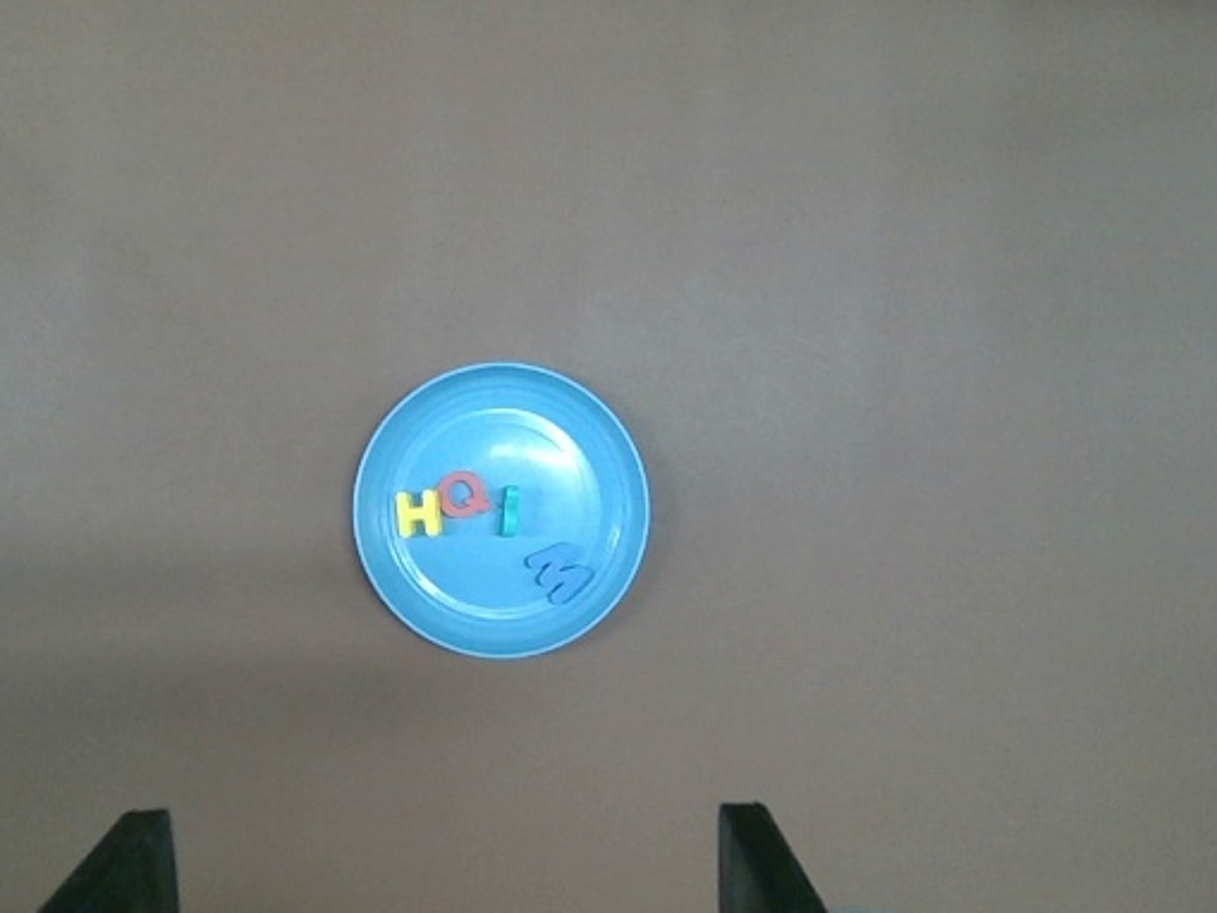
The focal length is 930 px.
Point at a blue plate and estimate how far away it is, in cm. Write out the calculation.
Location: (500, 483)
Endpoints: (355, 510), (649, 510)
Size in pixels = 649 - 355 = 294 px
True size ≈ 19.6 cm
Depth = focal length × true size / size in pixels = 930 × 19.6 / 294 = 62.0 cm
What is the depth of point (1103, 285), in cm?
63.1
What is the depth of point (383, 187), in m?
0.635
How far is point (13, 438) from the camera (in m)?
0.642
